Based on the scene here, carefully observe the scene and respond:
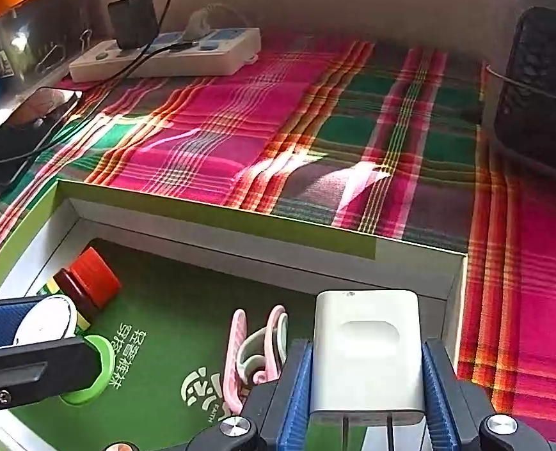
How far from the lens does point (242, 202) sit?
23.8 centimetres

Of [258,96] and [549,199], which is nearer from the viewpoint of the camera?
[549,199]

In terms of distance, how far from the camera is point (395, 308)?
113 mm

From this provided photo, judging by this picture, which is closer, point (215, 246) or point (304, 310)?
point (304, 310)

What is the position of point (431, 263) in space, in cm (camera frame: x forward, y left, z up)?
(15.2, -6.3, -1.5)

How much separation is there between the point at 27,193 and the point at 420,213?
1.016 ft

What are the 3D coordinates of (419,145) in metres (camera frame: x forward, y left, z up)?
(0.258, -0.097, 0.057)

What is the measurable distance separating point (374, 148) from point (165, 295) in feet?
0.539

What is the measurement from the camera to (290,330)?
0.172 meters

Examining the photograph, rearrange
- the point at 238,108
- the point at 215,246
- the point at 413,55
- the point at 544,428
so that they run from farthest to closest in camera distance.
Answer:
the point at 413,55 → the point at 238,108 → the point at 215,246 → the point at 544,428

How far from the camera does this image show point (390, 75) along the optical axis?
33.4 centimetres

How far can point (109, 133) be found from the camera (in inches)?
12.76

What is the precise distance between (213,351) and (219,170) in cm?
12.7

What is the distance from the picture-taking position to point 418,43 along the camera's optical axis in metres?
0.378

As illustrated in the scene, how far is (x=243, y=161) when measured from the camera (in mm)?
263

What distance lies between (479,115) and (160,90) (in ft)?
0.976

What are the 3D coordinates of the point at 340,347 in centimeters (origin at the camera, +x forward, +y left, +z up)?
(10.9, -1.7, -3.5)

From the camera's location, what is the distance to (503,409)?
5.12 inches

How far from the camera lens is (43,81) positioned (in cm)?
50.9

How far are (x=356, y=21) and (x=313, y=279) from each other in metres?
0.340

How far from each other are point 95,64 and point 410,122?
1.231ft

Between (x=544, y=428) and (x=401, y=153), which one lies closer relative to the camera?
(x=544, y=428)

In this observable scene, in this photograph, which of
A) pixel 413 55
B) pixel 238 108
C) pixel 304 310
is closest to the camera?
pixel 304 310
